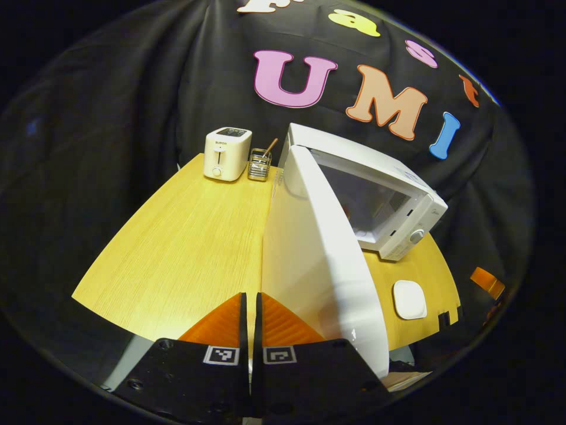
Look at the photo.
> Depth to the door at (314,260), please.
13.7 cm
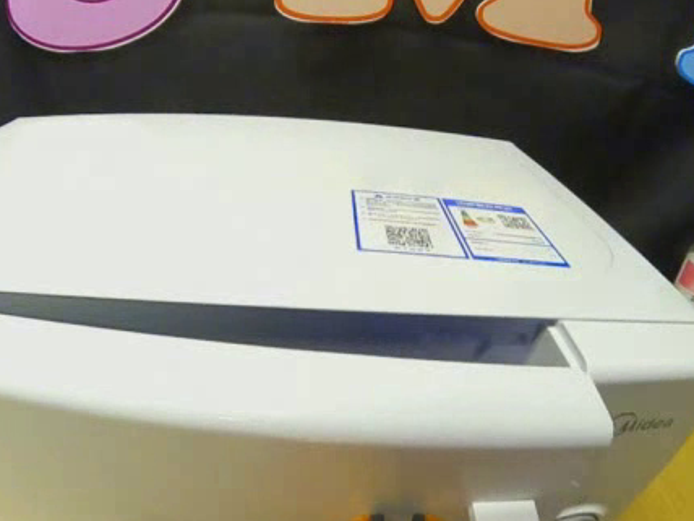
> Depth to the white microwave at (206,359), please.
12.5 cm
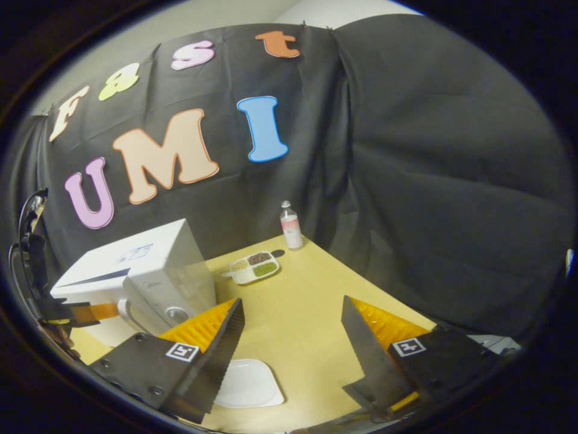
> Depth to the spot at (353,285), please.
42.5 cm
